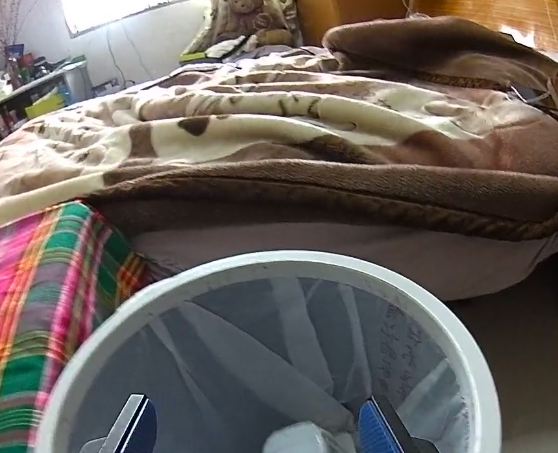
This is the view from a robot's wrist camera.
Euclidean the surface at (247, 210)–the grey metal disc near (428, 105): Grey metal disc not visible.
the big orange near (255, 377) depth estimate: Can't see any big orange.
